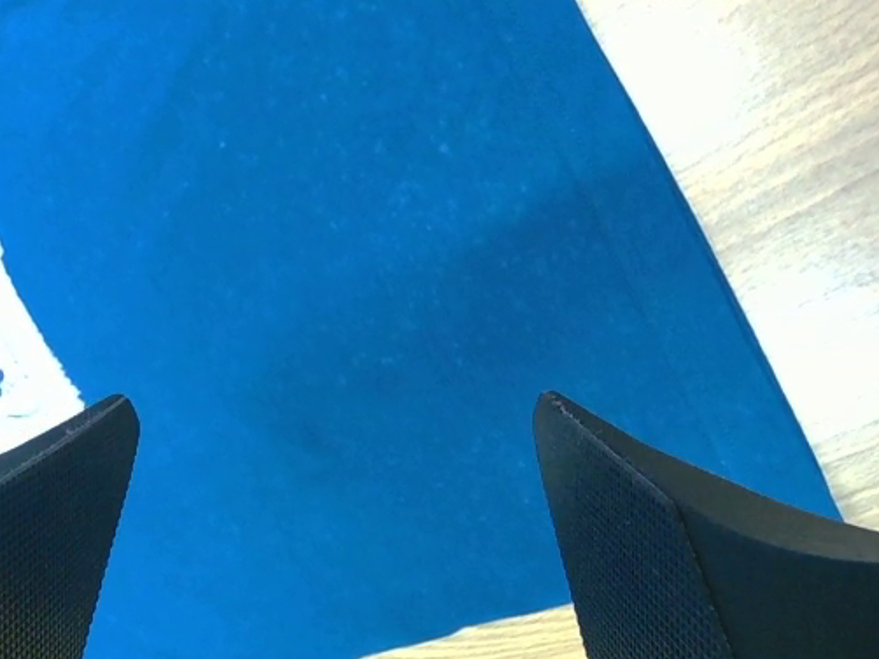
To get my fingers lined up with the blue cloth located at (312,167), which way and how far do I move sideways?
1.1 centimetres left
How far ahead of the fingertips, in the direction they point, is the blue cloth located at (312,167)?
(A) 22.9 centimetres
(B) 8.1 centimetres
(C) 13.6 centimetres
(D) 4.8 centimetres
C
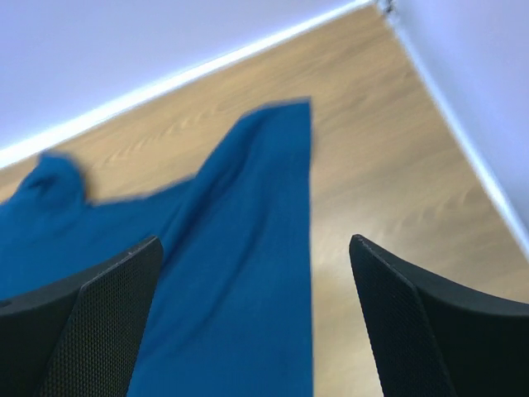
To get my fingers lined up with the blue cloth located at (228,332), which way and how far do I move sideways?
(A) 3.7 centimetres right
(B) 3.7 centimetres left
B
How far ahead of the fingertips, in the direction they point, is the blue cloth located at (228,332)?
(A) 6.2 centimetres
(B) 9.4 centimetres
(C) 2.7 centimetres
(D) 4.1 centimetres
D
